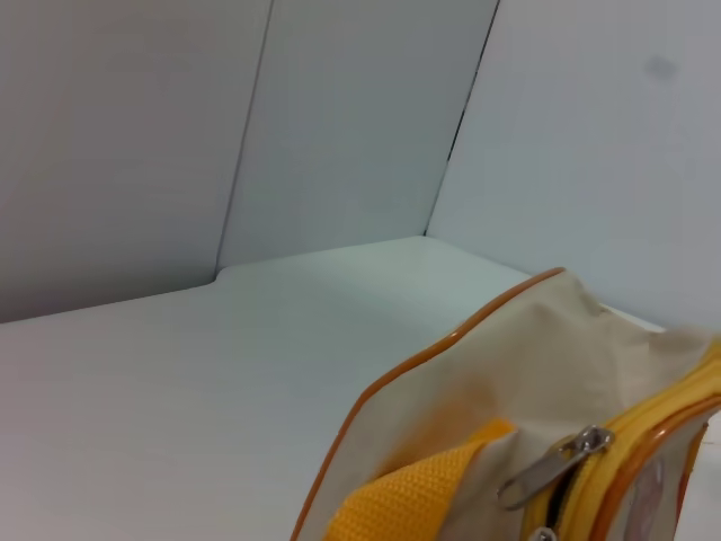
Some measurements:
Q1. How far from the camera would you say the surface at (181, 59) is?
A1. Approx. 457 millimeters

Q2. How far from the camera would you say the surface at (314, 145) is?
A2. Approx. 618 millimeters

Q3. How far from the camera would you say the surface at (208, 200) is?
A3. Approx. 527 millimeters

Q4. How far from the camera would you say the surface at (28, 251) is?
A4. Approx. 411 millimeters

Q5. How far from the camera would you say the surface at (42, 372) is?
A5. Approx. 350 millimeters

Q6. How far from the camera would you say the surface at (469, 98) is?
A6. Approx. 864 millimeters

